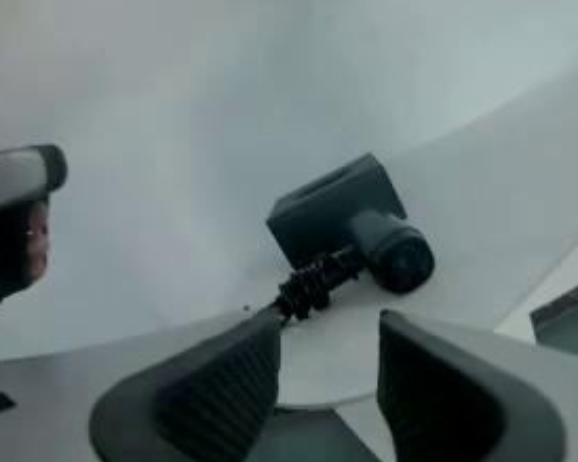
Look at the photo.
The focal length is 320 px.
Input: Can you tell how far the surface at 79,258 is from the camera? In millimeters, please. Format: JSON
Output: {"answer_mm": 1102}
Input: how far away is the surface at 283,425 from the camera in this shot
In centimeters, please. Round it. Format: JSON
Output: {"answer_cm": 124}
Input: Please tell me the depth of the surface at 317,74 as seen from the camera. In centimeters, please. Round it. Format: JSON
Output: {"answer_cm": 71}
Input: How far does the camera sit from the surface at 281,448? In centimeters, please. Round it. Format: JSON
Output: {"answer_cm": 120}
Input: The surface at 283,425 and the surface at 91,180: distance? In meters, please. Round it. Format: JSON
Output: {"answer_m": 1.14}
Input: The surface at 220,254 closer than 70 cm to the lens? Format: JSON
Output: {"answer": false}
